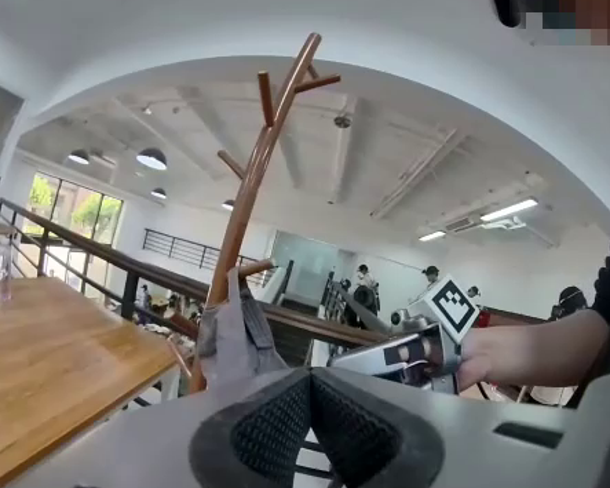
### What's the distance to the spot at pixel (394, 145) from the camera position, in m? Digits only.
2.92

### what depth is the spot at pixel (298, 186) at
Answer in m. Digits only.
5.44

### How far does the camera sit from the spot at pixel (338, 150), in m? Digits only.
3.57

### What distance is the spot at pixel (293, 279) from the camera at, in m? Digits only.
5.59

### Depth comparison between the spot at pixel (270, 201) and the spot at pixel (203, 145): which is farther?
spot at pixel (270, 201)

